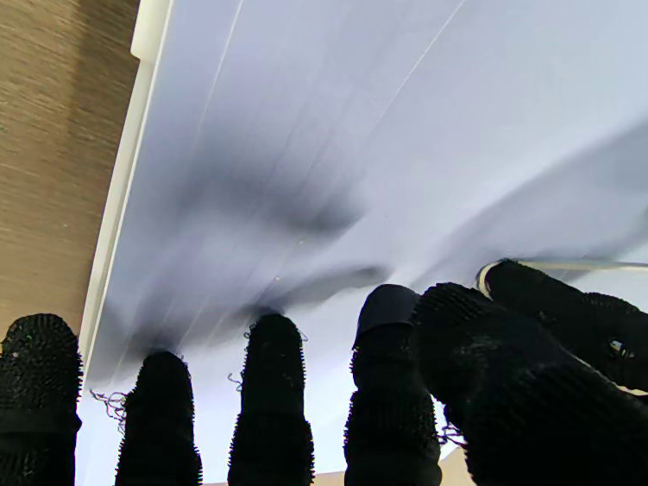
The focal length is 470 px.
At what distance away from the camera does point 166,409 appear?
116 mm

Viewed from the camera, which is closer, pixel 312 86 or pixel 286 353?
pixel 312 86

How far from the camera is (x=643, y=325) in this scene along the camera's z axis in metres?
0.143

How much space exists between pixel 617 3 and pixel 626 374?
0.311 ft

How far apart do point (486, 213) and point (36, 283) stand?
14.1 centimetres

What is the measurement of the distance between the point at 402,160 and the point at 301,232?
3.0cm

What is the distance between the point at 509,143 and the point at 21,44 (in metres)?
0.112

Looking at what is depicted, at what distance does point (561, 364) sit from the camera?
6.9 centimetres

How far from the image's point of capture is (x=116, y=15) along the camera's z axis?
93 millimetres

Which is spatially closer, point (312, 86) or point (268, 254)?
point (312, 86)

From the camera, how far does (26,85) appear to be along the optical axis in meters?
0.098

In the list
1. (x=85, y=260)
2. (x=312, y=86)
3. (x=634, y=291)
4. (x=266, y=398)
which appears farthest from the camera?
(x=634, y=291)

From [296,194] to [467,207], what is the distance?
0.051m

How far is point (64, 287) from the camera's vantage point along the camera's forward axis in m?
0.147

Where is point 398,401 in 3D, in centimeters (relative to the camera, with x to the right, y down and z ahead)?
(1.8, 3.9, 11.7)

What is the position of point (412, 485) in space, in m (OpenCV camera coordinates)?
(0.019, 0.053, 0.104)

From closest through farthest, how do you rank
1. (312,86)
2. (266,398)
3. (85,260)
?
(312,86)
(266,398)
(85,260)

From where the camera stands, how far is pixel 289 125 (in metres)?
0.099

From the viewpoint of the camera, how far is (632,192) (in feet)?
0.534

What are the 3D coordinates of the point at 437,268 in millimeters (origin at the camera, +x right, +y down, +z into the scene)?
(35, 8, 156)

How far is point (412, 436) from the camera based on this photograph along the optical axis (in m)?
0.112

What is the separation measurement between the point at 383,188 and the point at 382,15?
0.041 m

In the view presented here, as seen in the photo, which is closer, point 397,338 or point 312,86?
point 312,86
